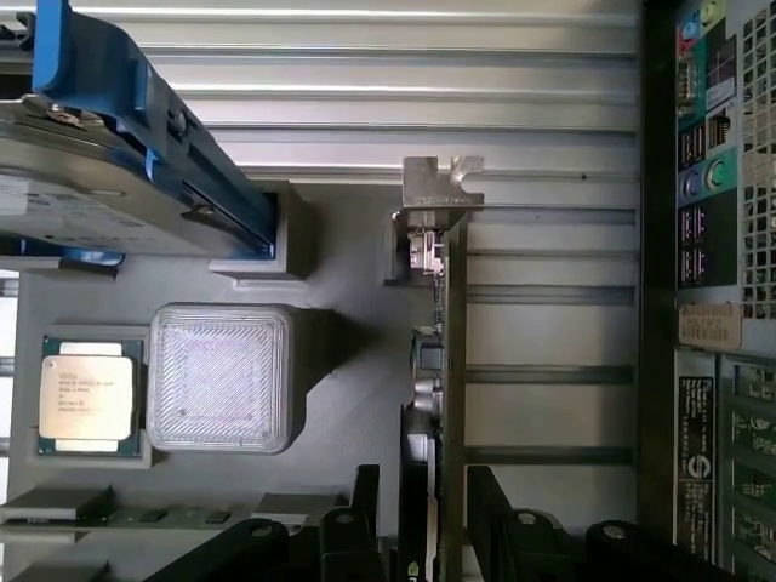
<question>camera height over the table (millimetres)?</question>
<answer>about 235 mm</answer>
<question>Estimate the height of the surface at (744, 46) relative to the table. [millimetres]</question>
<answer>about 66 mm</answer>
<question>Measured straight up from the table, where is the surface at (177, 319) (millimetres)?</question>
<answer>about 143 mm</answer>
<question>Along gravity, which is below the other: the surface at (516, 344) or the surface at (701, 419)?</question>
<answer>the surface at (516, 344)</answer>
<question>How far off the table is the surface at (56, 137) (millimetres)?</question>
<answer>about 144 mm</answer>
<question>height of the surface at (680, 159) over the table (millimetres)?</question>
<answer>about 27 mm</answer>
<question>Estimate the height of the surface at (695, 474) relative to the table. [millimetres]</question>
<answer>about 23 mm</answer>
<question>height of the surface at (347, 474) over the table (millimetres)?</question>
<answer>about 0 mm</answer>
